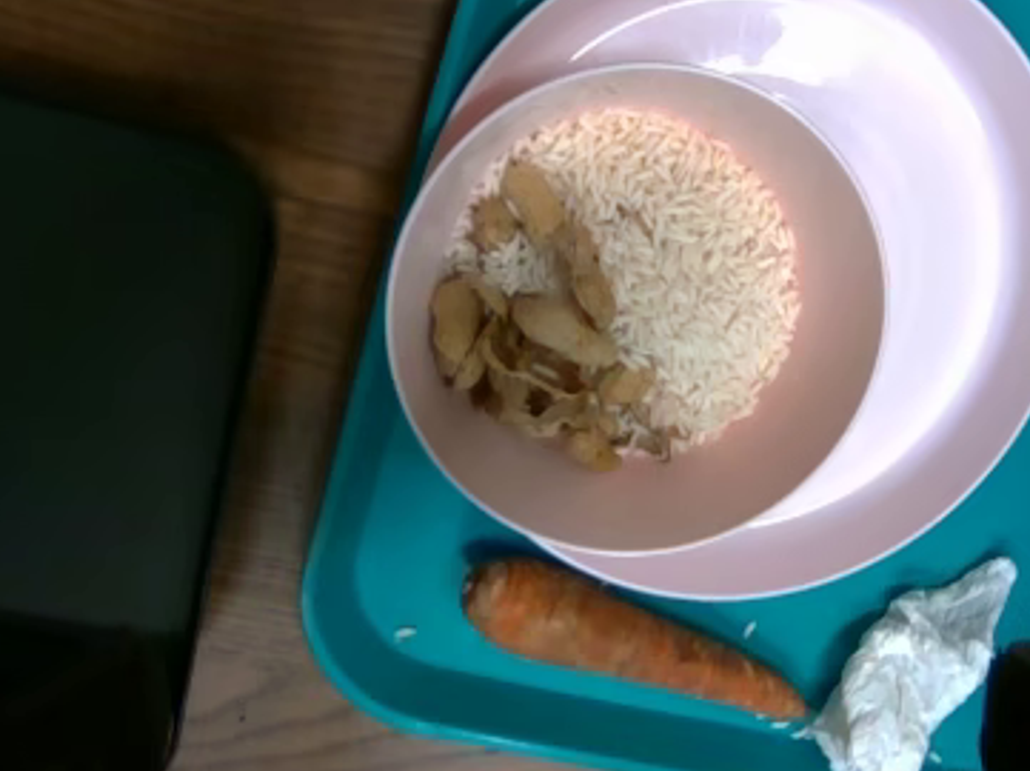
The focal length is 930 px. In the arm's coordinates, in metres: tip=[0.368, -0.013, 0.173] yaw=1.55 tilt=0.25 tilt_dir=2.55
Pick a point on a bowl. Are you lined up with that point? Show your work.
Bowl: pixel (649, 506)
Spot straight below the gripper: (499, 340)
Offset right in the image ≈ 0.040 m
Offset up in the image ≈ -0.045 m
Image right, in the arm's axes = (cos(yaw), sin(yaw)) = (cos(1.55), sin(1.55)) = (0.021, 1.000)
Image up, in the arm's axes = (-sin(yaw), cos(yaw)) = (-1.000, 0.021)
Move = offset right × image right + offset up × image up = 0.040 × (0.021, 1.000) + (-0.045) × (-1.000, 0.021) = (0.046, 0.039) m
Target = tip + move = (0.368, -0.013) + (0.046, 0.039) = (0.414, 0.026) m
Length of the move = √(0.046² + 0.039²) = 0.060 m
Lined up (within 0.02 m)? 0.060 ≥ 0.02, so no
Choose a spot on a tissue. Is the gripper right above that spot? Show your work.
Tissue: pixel (914, 669)
Spot straight below the gripper: (499, 340)
Offset right in the image ≈ 0.132 m
Offset up in the image ≈ -0.115 m
Image right, in the arm's axes = (cos(yaw), sin(yaw)) = (cos(1.55), sin(1.55)) = (0.021, 1.000)
Image up, in the arm's axes = (-sin(yaw), cos(yaw)) = (-1.000, 0.021)
Move = offset right × image right + offset up × image up = 0.132 × (0.021, 1.000) + (-0.115) × (-1.000, 0.021) = (0.118, 0.130) m
Target = tip + move = (0.368, -0.013) + (0.118, 0.130) = (0.486, 0.117) m
Length of the move = √(0.118² + 0.130²) = 0.176 m
Lined up (within 0.02 m)? 0.176 ≥ 0.02, so no
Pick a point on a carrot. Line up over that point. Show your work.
Carrot: pixel (540, 612)
Spot straight below the gripper: (499, 340)
Offset right in the image ≈ 0.012 m
Offset up in the image ≈ -0.082 m
Image right, in the arm's axes = (cos(yaw), sin(yaw)) = (cos(1.55), sin(1.55)) = (0.021, 1.000)
Image up, in the arm's axes = (-sin(yaw), cos(yaw)) = (-1.000, 0.021)
Move = offset right × image right + offset up × image up = 0.012 × (0.021, 1.000) + (-0.082) × (-1.000, 0.021) = (0.082, 0.010) m
Target = tip + move = (0.368, -0.013) + (0.082, 0.010) = (0.450, -0.003) m
Length of the move = √(0.082² + 0.010²) = 0.083 m
Lined up before the move (within 0.02 m)? 0.083 ≥ 0.02, so no
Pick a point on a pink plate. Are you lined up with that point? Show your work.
Pink plate: pixel (788, 4)
Spot straight below the gripper: (499, 340)
Offset right in the image ≈ 0.079 m
Offset up in the image ≈ 0.085 m
Image right, in the arm's axes = (cos(yaw), sin(yaw)) = (cos(1.55), sin(1.55)) = (0.021, 1.000)
Image up, in the arm's axes = (-sin(yaw), cos(yaw)) = (-1.000, 0.021)
Move = offset right × image right + offset up × image up = 0.079 × (0.021, 1.000) + 0.085 × (-1.000, 0.021) = (-0.083, 0.081) m
Target = tip + move = (0.368, -0.013) + (-0.083, 0.081) = (0.285, 0.068) m
Length of the move = √((-0.083)² + 0.081²) = 0.116 m
Lined up (within 0.02 m)? 0.116 ≥ 0.02, so no
